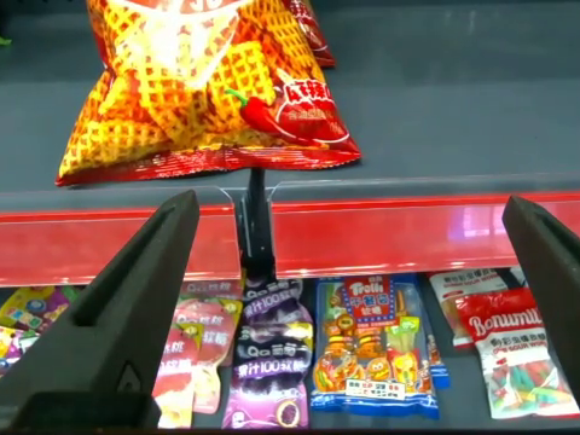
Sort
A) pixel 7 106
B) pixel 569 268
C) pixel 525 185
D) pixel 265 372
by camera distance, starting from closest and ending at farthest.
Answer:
1. pixel 569 268
2. pixel 525 185
3. pixel 7 106
4. pixel 265 372

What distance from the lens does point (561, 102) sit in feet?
0.850

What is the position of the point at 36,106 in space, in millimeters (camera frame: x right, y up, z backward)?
(-184, 81, -303)

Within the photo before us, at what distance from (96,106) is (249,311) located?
0.440 meters

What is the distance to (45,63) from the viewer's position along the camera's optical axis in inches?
14.01

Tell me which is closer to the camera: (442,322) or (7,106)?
(7,106)

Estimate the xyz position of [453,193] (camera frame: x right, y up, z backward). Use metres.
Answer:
(0.087, 0.013, -0.204)

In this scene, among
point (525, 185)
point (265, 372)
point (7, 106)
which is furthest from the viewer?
point (265, 372)

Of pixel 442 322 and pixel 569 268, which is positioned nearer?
pixel 569 268

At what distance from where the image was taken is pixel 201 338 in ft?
1.834

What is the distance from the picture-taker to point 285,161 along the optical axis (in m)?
0.223

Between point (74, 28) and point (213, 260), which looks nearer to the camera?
point (213, 260)

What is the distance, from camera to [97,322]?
8.0cm

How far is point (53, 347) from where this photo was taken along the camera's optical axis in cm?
7.4

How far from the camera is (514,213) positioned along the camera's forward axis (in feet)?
0.375

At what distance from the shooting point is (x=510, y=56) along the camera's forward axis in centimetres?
31.9

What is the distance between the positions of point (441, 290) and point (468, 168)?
0.457 metres

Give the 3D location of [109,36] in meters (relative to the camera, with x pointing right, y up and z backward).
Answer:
(-0.089, 0.090, -0.204)

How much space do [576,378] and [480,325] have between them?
0.580 metres

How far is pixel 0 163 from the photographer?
0.254 metres

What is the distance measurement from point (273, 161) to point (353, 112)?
0.253 feet

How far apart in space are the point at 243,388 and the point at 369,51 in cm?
43.4
